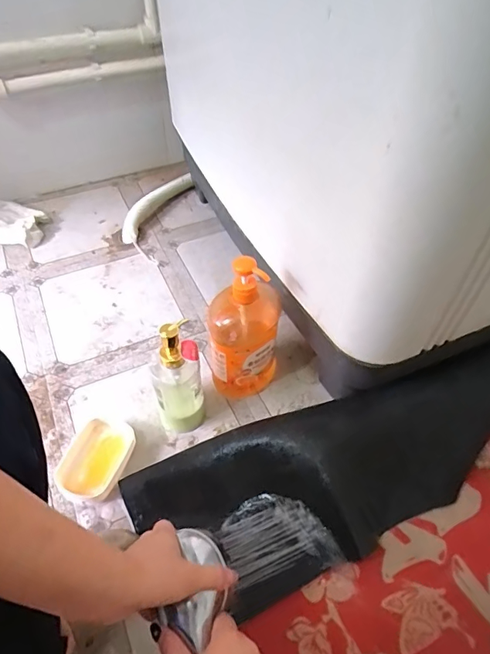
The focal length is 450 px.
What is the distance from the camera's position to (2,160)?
40.87 inches

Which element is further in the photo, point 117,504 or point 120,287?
point 120,287

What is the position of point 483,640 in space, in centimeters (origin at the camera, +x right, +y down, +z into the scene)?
(29.5, 38.7, 55.2)

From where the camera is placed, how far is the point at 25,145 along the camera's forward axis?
3.419ft

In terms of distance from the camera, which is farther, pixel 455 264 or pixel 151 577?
pixel 455 264

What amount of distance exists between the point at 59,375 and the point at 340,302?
51.0 centimetres

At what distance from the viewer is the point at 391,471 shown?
63.9cm

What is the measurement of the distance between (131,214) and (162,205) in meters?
0.098

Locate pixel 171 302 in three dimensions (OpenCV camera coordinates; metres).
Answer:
(-0.150, -0.050, 0.918)

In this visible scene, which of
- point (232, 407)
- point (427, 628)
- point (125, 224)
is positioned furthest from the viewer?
point (125, 224)

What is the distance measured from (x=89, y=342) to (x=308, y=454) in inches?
18.33

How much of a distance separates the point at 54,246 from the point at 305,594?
882mm

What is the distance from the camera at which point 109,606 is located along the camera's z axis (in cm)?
32.5

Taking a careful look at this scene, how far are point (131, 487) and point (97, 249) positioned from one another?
22.57 inches

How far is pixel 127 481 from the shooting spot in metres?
0.658

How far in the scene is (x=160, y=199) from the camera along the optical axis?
110.8 centimetres

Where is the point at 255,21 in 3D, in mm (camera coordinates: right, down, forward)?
(24, -691, 1009)

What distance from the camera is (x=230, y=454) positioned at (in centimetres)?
66.1

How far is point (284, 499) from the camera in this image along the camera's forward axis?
62.5 cm

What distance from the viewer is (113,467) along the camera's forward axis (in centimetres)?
66.2

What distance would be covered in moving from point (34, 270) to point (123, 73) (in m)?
0.487

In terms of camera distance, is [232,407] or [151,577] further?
[232,407]

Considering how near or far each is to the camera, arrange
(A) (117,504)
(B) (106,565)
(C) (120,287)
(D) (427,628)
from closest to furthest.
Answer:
1. (B) (106,565)
2. (D) (427,628)
3. (A) (117,504)
4. (C) (120,287)
